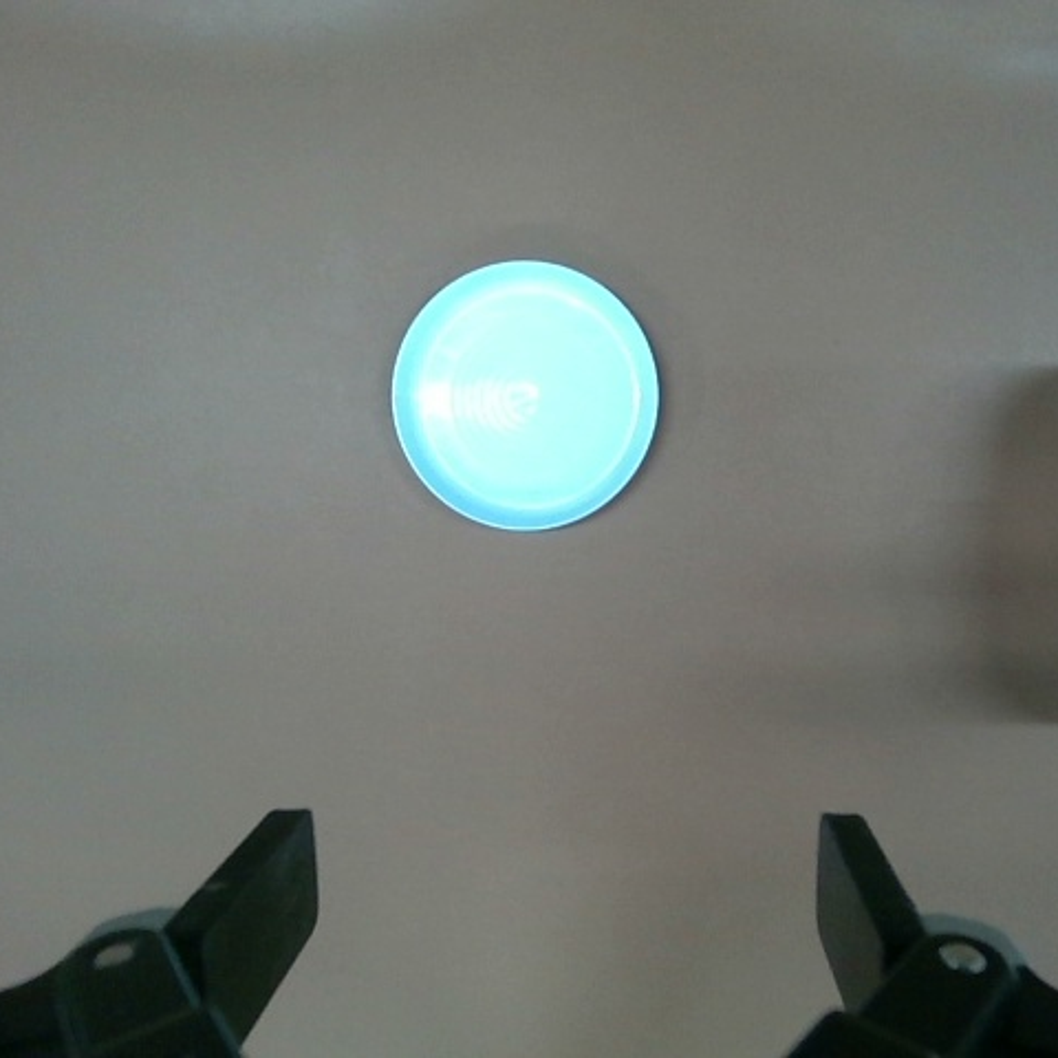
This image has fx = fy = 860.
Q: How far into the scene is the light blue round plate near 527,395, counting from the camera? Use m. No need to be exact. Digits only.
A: 0.61
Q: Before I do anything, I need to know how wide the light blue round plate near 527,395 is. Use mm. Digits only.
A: 189
